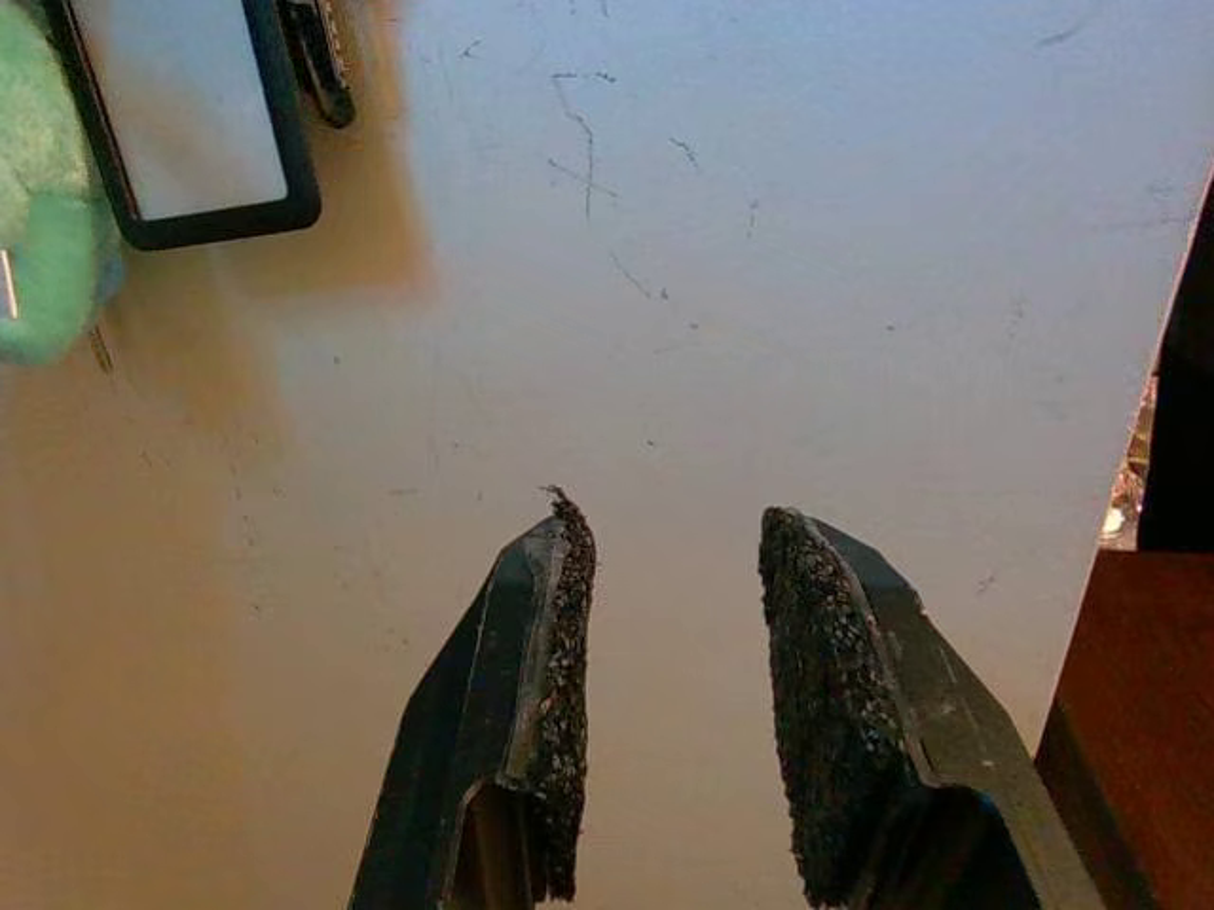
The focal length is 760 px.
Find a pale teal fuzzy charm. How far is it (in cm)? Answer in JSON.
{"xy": [57, 222], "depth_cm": 21.6}
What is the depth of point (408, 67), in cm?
19.1
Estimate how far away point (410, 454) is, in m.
0.241
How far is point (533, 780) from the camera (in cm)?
6.8
